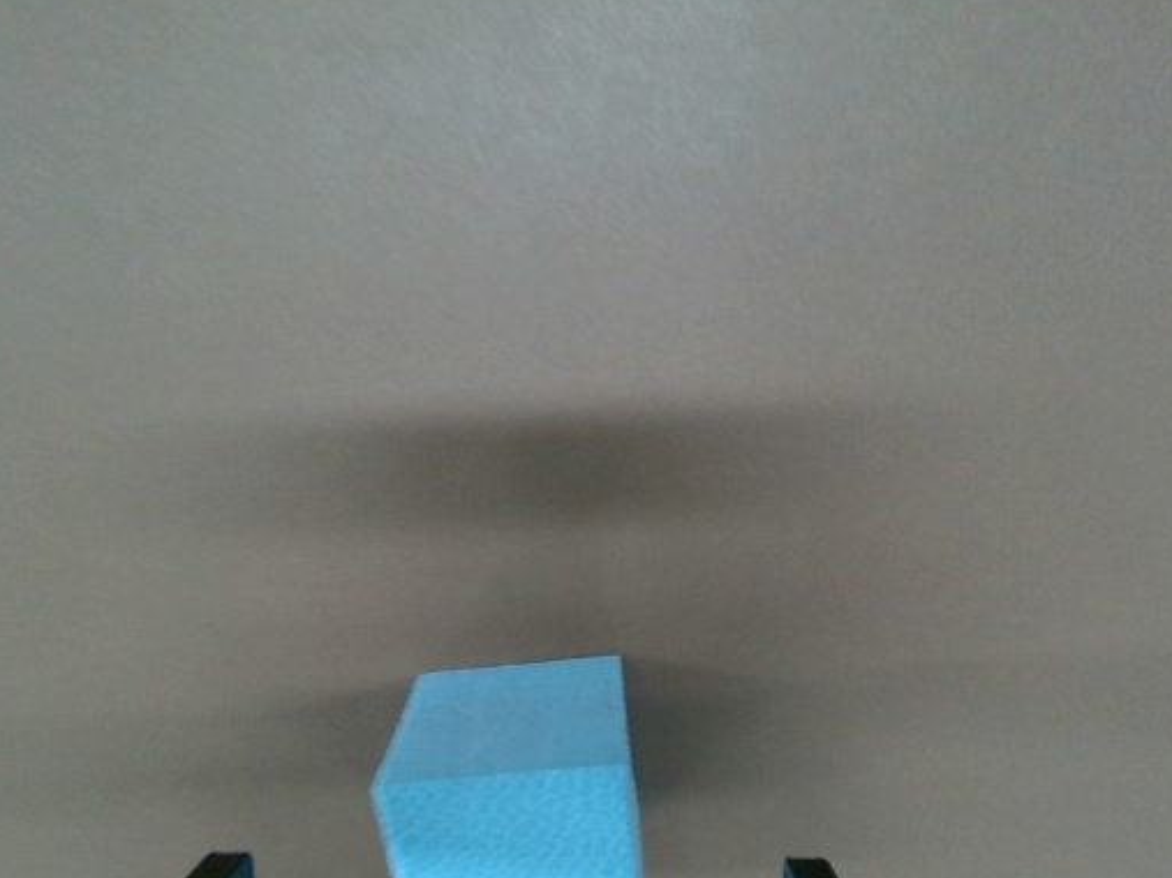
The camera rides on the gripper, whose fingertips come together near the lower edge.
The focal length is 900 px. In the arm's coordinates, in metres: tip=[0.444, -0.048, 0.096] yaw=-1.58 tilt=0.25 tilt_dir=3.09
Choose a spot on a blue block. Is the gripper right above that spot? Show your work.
Blue block: at (516, 851)
Going straight down, the gripper lands at: (532, 765)
Error right in the image ≈ -0.004 m
Error up in the image ≈ -0.019 m
Image right, in the arm's axes = (cos(yaw), sin(yaw)) = (cos(-1.58), sin(-1.58)) = (-0.009, -1.000)
Image up, in the arm's axes = (-sin(yaw), cos(yaw)) = (1.000, -0.009)
Move = error right × image right + error up × image up = -0.004 × (-0.009, -1.000) + (-0.019) × (1.000, -0.009) = (-0.019, 0.004) m
New position = tip + move = (0.444, -0.048) + (-0.019, 0.004) = (0.425, -0.044) m
Length of the move = √((-0.019)² + 0.004²) = 0.019 m
Lined up (within 0.02 m)? 0.019 < 0.02, so yes
